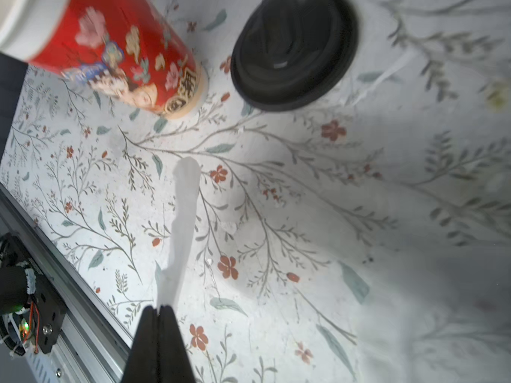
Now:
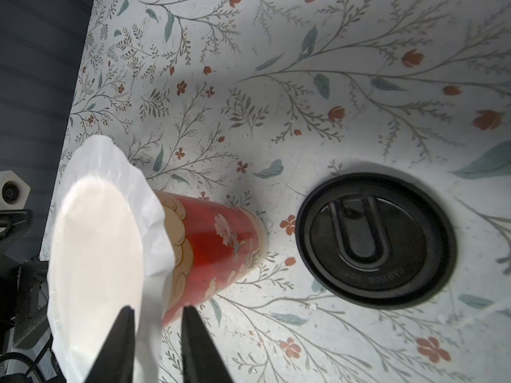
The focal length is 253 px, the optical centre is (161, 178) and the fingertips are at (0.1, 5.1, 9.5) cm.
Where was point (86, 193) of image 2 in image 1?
out of view
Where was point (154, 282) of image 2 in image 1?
out of view
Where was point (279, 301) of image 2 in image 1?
[213, 136]
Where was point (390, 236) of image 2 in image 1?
[303, 24]
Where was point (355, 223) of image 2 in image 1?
[278, 27]
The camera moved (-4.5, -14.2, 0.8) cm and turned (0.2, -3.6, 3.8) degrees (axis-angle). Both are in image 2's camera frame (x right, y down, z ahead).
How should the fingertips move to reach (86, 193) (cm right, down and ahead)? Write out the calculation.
Same point in image 1: out of view, so can't triangulate
Depth: about 13.5 cm
Right of the camera = (x - centre x) * depth / focal length = (86 - 161) * 13.5 / 253 = -4.0 cm
Down from the camera = (y - centre y) * depth / focal length = (193 - 178) * 13.5 / 253 = 0.8 cm
From the fingertips = (right, down, depth) - fingertips = (-4.0, 0.8, 13.5) - (0.1, 5.1, 9.5) = (-4.1, -4.3, 4.0) cm
Between the fingers? no
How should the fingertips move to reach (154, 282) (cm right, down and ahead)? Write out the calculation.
Same point in image 1: out of view, so can't triangulate
Depth: about 9.8 cm
Right of the camera: about -0.3 cm
Down from the camera: about 3.7 cm
From the fingertips = (right, down, depth) - fingertips = (-0.3, 3.7, 9.8) - (0.1, 5.1, 9.5) = (-0.4, -1.4, 0.3) cm
Between the fingers? maybe
